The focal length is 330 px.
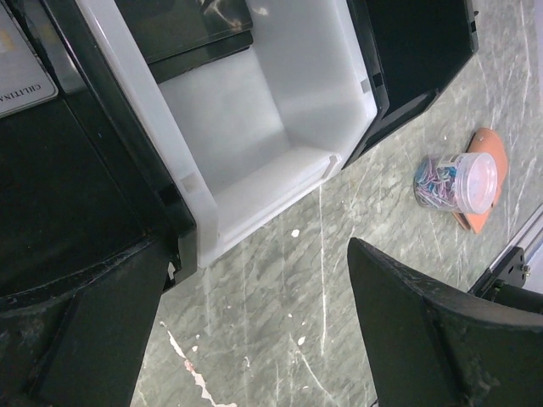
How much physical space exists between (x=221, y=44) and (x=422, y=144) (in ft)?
0.773

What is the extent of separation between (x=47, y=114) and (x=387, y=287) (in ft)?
0.586

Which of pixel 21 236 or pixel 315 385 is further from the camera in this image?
pixel 315 385

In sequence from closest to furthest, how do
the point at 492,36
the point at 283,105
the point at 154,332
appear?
the point at 154,332
the point at 283,105
the point at 492,36

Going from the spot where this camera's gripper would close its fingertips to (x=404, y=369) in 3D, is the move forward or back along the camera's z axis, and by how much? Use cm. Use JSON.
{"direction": "back", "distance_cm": 6.0}

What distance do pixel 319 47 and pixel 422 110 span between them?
5.48 inches

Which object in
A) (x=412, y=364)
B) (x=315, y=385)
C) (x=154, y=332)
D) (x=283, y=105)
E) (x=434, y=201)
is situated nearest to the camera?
(x=412, y=364)

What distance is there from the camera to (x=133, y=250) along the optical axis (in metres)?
0.120

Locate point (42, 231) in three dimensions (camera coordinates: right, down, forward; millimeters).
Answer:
(-119, 13, 172)

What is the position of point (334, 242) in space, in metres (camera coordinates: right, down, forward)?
(0.056, 0.032, 0.290)

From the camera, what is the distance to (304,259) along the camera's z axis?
274mm

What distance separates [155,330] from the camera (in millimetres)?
213

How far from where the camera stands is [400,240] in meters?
0.341

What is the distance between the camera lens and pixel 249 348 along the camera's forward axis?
254 millimetres

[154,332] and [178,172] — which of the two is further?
[154,332]

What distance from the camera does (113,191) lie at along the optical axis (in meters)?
0.189

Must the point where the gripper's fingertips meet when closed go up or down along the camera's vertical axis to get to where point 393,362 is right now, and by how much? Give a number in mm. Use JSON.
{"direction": "down", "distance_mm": 27}

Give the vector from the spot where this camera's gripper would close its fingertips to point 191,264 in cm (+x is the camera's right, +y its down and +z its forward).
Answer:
(-4.1, 1.1, 1.8)

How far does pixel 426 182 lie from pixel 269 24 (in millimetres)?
222

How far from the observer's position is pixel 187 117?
20.8 centimetres

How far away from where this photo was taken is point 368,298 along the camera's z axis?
121 millimetres

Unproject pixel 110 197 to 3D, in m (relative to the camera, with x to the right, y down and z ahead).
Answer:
(-0.091, -0.005, 0.188)

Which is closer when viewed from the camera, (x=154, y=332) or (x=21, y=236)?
(x=21, y=236)

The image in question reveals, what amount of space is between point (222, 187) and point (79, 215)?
87 mm

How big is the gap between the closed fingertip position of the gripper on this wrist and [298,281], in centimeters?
13.2

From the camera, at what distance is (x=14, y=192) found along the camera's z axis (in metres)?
0.164

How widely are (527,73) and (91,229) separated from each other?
57.0 cm
